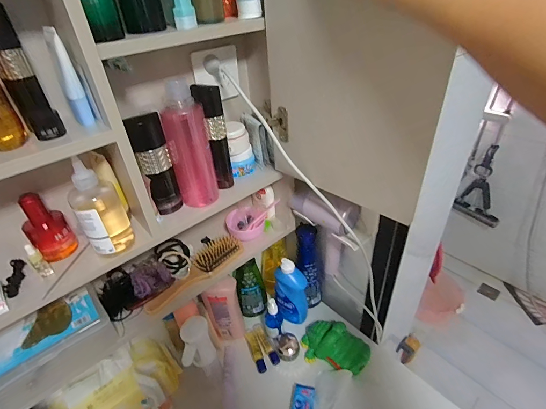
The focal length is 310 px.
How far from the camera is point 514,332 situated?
4.717ft

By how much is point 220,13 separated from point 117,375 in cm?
65.3

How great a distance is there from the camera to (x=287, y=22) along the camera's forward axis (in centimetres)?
43.6

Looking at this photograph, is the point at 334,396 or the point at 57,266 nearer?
the point at 57,266

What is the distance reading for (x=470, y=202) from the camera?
5.516 feet

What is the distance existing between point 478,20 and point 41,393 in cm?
68.1

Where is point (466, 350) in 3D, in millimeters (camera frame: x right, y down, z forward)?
(868, 658, 1425)

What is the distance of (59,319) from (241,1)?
527mm

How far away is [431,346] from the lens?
1.441 m

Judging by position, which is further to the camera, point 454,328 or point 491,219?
point 491,219

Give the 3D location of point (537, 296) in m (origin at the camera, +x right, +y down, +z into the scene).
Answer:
(1.300, 0.453, 1.564)

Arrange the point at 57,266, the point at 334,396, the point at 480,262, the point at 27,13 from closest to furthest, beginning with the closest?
the point at 27,13 → the point at 57,266 → the point at 334,396 → the point at 480,262

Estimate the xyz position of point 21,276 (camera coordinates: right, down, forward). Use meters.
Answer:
(-0.340, 0.097, 0.413)

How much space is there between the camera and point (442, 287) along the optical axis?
1.558 m

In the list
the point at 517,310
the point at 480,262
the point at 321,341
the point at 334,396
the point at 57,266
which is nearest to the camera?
the point at 57,266

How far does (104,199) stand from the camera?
448 millimetres

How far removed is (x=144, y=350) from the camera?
2.122 ft

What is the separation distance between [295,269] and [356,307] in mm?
193

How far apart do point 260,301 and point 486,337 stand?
1.254 m

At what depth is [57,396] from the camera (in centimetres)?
54.5

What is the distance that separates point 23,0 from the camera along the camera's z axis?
1.095 feet

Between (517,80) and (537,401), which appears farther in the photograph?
(537,401)

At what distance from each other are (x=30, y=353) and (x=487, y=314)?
1.756m
